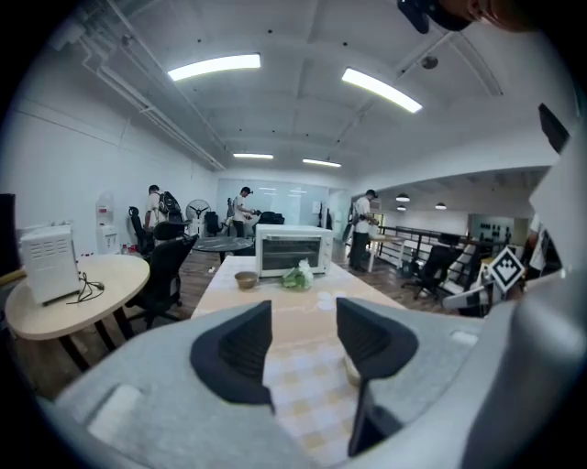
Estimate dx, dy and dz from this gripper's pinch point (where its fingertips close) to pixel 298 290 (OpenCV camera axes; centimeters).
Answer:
(-1.8, 22.7, 50.6)

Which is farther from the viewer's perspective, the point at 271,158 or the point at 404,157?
the point at 271,158

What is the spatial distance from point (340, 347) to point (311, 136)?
16.836ft

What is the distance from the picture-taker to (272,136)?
3.989 metres

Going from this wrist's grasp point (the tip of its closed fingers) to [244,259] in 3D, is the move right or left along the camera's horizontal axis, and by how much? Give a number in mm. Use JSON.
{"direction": "left", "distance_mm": 428}

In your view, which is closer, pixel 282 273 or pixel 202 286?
pixel 282 273

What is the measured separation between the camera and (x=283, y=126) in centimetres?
357.8

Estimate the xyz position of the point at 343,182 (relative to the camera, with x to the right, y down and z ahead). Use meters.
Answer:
(1.790, -2.031, 5.507)

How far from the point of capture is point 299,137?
4.113 meters

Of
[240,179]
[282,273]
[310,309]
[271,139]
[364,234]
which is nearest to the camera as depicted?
[310,309]

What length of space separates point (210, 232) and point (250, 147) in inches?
135.96

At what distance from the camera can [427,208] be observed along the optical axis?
4.193 m

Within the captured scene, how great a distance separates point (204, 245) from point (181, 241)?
0.609m

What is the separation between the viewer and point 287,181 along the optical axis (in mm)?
5183

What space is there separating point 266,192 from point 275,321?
5.167 m

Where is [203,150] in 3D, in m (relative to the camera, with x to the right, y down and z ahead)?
(-2.743, -2.266, 3.100)

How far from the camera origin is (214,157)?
158.57 inches

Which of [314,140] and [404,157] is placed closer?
[404,157]

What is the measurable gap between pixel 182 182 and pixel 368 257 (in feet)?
18.829

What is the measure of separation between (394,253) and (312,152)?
14.850ft

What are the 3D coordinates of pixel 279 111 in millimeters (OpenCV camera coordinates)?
(-551, -3076, 2875)

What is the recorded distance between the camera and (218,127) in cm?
339.4

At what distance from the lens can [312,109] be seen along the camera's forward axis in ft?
9.081

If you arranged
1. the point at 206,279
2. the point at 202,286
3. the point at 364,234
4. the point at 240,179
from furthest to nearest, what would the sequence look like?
the point at 240,179 → the point at 364,234 → the point at 206,279 → the point at 202,286

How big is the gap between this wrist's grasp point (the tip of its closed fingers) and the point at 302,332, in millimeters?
362

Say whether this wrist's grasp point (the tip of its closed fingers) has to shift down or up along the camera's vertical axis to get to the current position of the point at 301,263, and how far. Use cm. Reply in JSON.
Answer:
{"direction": "down", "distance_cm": 10.0}

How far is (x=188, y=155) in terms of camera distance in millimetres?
3100
